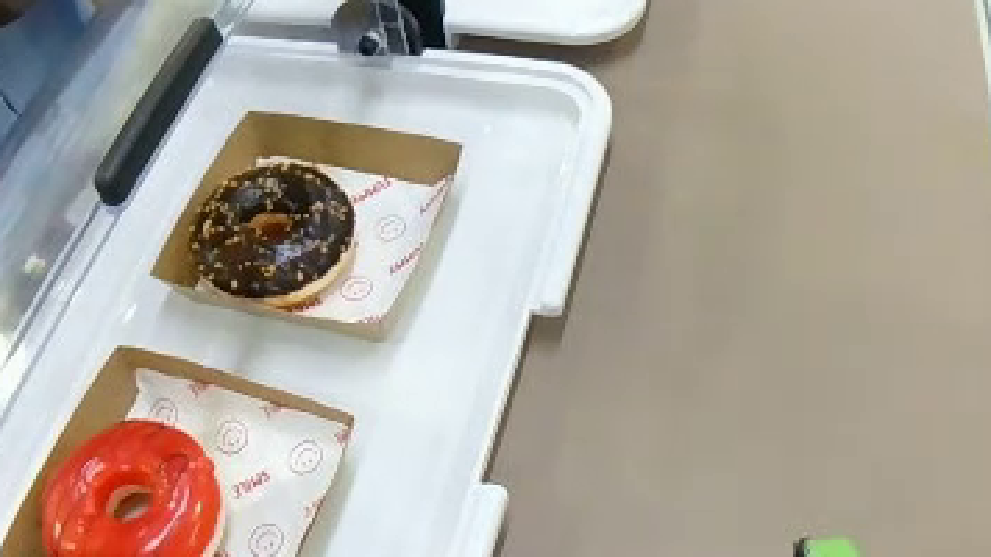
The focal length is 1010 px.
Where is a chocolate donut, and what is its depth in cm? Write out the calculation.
Pixel: (274, 229)
Edge pixels: (193, 233), (352, 233)
Size in pixels = 352 − 193 = 159 px
Actual size ≈ 8.9 cm
Distance = focal length × actual size / size in pixels = 1010 × 8.9 / 159 = 56.5 cm
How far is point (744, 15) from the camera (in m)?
0.651
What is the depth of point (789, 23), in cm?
64.3
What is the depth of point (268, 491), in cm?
48.0
